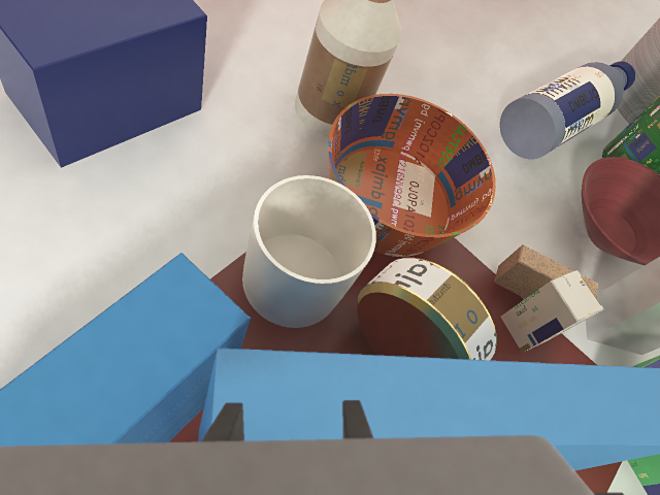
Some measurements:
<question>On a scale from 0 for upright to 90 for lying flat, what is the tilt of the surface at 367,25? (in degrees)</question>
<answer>35</answer>
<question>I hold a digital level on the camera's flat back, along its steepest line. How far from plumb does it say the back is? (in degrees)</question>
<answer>57</answer>
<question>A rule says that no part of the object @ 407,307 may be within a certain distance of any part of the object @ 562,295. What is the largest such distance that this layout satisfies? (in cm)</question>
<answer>5.8</answer>
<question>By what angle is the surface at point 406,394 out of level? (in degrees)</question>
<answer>0</answer>
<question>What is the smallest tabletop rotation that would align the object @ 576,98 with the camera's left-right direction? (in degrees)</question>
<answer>38</answer>
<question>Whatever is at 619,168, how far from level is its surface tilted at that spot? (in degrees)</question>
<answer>55</answer>
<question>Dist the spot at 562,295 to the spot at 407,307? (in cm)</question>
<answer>11.4</answer>
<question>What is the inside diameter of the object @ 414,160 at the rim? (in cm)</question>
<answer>12.3</answer>
